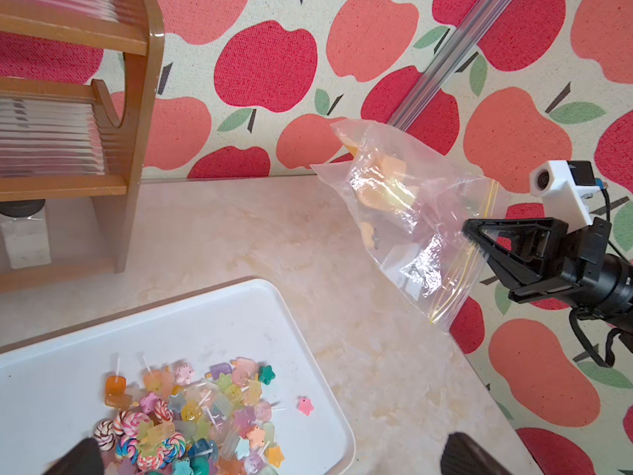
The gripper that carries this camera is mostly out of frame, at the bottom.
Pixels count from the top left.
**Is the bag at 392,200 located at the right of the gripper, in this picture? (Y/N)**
Y

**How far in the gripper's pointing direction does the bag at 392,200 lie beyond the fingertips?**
roughly 284 millimeters

